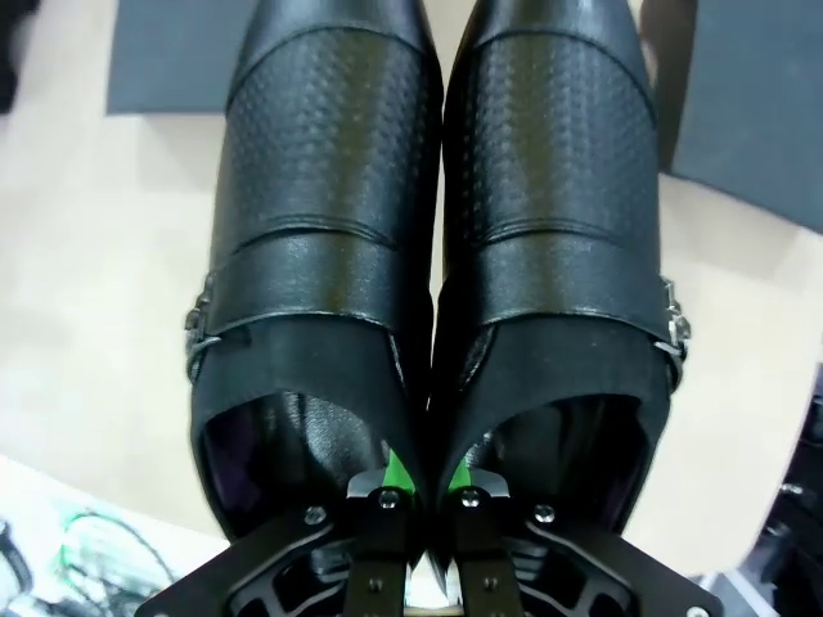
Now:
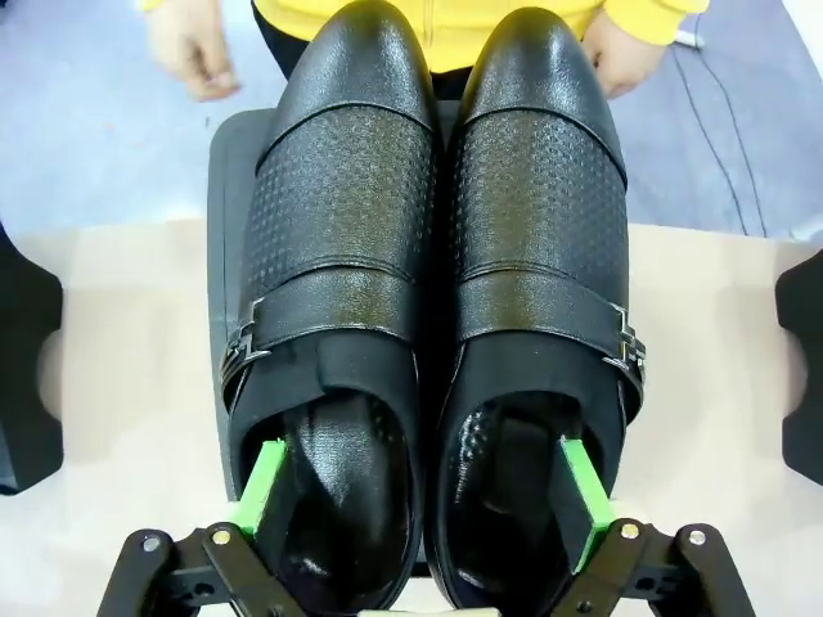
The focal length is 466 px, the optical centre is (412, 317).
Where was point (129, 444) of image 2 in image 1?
[60, 88]
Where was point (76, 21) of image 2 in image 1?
out of view
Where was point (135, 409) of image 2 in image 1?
[72, 62]
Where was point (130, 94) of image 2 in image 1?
out of view
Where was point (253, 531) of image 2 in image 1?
on the gripper
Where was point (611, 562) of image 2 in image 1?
on the gripper
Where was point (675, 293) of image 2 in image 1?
out of view
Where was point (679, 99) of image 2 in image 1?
out of view
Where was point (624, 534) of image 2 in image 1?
on the gripper
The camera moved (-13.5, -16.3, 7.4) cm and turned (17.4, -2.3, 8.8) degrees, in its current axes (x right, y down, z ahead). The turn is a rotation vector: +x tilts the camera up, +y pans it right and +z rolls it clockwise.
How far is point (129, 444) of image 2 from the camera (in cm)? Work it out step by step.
Same point in image 1: (60, 88)
Lens distortion: too large to triangulate
Depth ≈ 31.1 cm
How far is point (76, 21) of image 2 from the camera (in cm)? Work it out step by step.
Same point in image 1: out of view, so can't triangulate
Depth ≈ 142.8 cm
